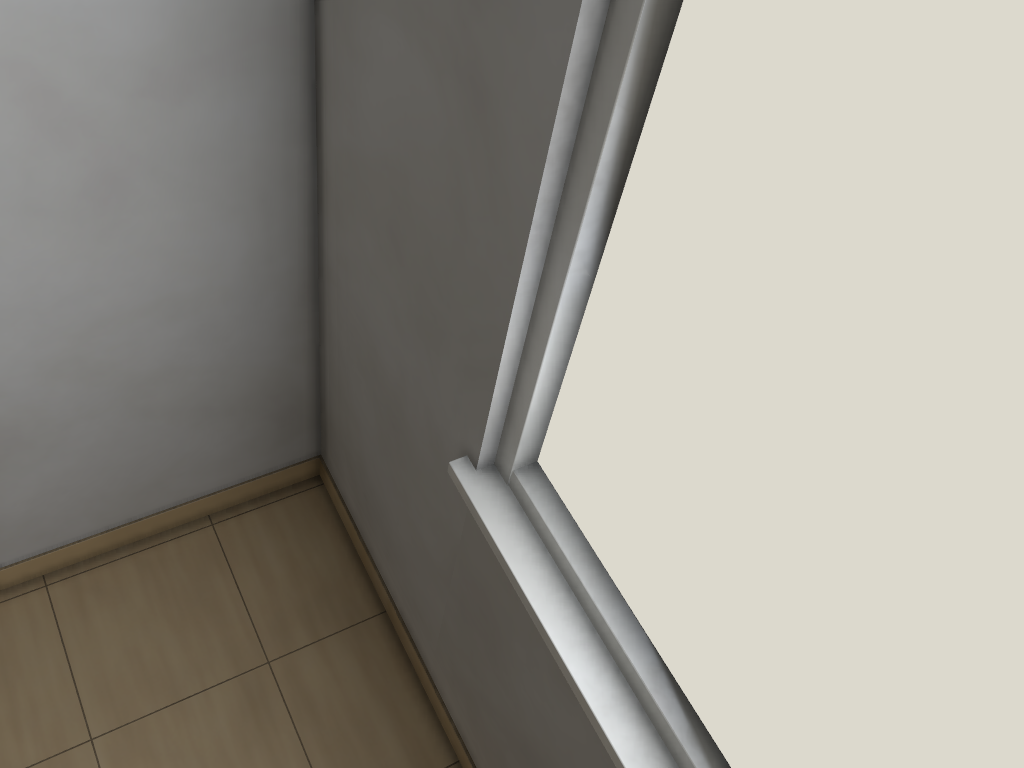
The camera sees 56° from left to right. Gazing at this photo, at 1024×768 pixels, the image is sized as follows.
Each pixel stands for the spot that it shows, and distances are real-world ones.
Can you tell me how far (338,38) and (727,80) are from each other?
0.73 metres

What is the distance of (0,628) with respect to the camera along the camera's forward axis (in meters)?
2.04

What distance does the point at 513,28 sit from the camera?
91.7cm

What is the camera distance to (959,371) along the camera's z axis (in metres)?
0.68

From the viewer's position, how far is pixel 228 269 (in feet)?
5.58

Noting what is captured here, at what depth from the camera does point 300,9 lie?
4.523 feet

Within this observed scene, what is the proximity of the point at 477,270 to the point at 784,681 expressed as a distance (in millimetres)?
582

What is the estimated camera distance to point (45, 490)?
191.8 centimetres

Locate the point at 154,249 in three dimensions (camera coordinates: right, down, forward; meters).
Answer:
(-0.594, -0.223, 1.584)

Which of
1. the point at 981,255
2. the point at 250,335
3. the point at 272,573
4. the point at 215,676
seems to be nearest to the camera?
the point at 981,255

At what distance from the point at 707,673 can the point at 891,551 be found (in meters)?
0.40

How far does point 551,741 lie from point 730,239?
36.78 inches

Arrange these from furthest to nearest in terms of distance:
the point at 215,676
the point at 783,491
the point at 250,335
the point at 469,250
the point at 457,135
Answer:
1. the point at 215,676
2. the point at 250,335
3. the point at 469,250
4. the point at 457,135
5. the point at 783,491

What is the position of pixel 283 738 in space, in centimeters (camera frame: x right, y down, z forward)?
(-47.7, 74.1, 199.2)

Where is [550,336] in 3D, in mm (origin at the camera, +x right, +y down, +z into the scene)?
(45, -56, 1120)

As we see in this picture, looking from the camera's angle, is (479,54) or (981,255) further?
(479,54)

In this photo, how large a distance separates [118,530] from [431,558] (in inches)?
32.67

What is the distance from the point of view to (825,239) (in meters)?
0.75

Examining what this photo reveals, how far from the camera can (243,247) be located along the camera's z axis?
1.68 meters

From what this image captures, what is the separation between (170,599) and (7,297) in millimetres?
880

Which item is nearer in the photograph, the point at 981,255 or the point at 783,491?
the point at 981,255

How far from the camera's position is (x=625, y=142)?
911 millimetres

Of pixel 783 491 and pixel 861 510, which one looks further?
pixel 783 491
